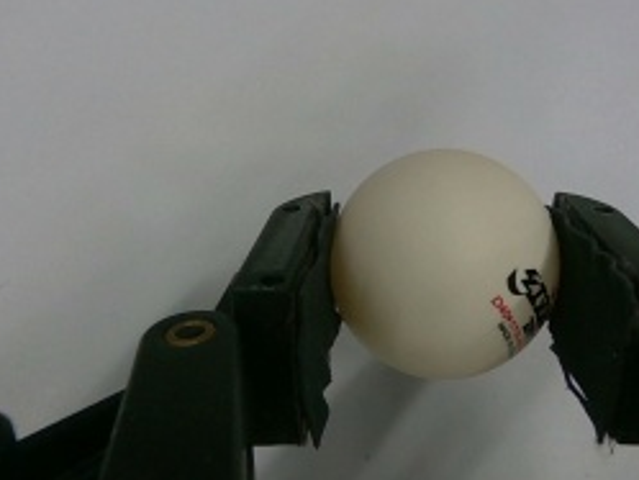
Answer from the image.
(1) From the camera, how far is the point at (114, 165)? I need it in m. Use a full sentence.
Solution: From the lens, the point at (114, 165) is about 0.164 metres away.
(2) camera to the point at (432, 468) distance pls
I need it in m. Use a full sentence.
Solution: Looking through the camera, the point at (432, 468) is about 0.130 metres away.
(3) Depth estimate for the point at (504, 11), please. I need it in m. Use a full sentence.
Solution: The point at (504, 11) lies at roughly 0.179 metres from the camera.
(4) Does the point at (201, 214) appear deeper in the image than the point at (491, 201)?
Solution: yes
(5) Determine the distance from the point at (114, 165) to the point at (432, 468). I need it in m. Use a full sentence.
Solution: The segment joining the point at (114, 165) and the point at (432, 468) has a length of 0.117 metres.
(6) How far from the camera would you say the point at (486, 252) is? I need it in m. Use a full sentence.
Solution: The point at (486, 252) has a depth from the camera of 0.070 metres.
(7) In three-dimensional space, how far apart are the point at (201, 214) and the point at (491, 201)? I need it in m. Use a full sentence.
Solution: A string stretched from the point at (201, 214) to the point at (491, 201) would measure 0.100 metres.
